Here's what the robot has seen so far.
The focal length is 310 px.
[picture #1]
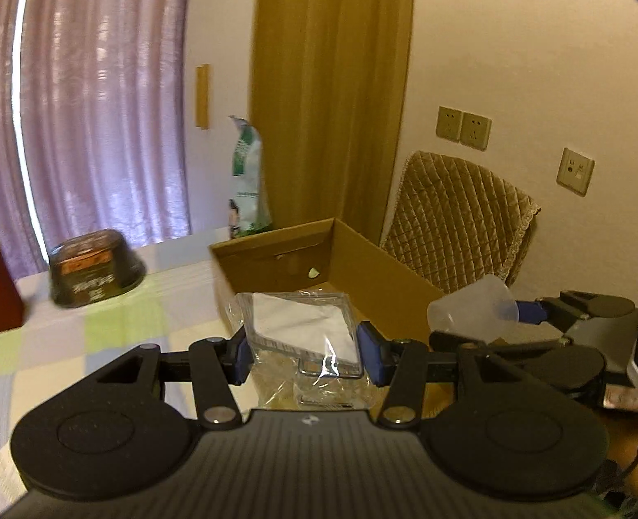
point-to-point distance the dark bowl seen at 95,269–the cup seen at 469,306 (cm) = 54.3
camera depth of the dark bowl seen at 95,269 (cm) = 42.7
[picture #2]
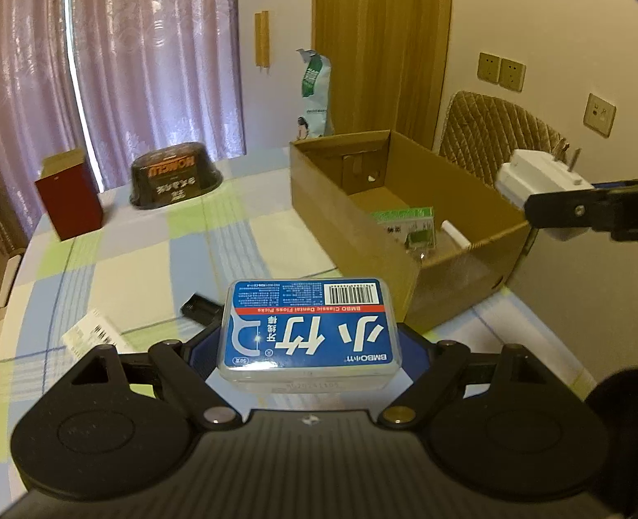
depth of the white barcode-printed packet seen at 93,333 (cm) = 30.3
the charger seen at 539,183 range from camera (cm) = 13.8
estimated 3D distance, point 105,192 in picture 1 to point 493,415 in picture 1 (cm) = 155.8
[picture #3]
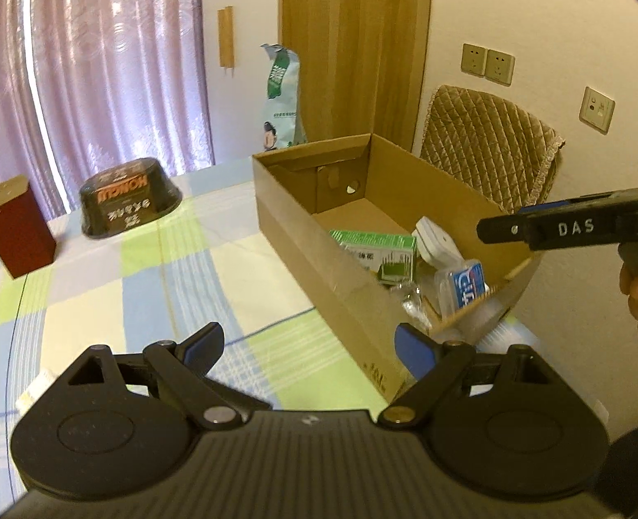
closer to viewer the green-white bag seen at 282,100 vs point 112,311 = point 112,311
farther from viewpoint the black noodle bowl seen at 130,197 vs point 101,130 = point 101,130
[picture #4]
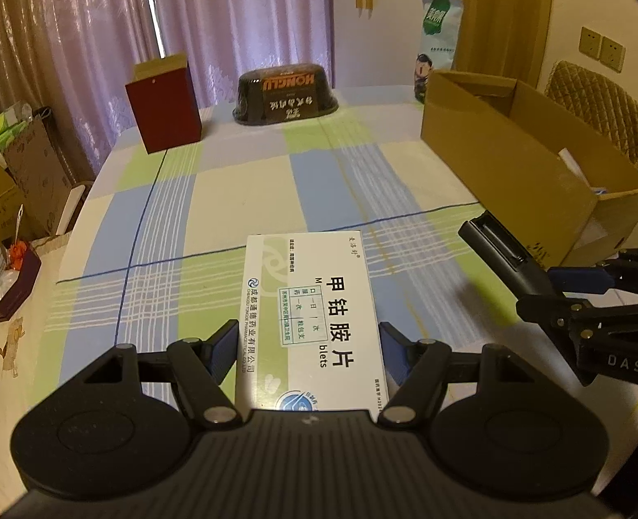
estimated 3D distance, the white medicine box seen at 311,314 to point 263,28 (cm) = 147.3
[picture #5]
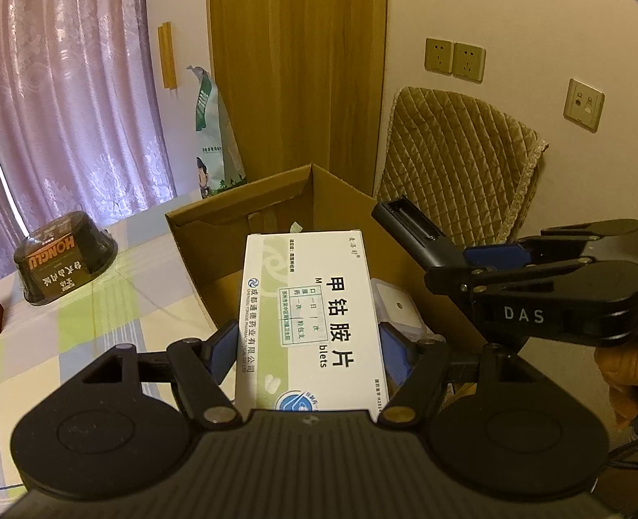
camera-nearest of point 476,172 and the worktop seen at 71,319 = worktop seen at 71,319
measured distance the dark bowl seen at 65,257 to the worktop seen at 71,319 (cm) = 10.1
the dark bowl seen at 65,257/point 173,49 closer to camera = dark bowl seen at 65,257
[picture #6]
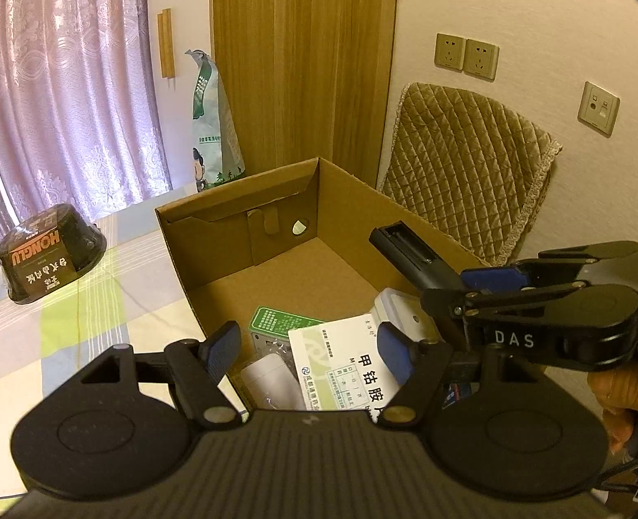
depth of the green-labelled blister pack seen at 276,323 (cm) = 27.2
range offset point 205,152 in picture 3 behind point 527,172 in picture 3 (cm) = 79.8
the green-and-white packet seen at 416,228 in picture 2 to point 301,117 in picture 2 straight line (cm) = 39.1
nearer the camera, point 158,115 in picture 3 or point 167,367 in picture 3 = point 167,367 in picture 3
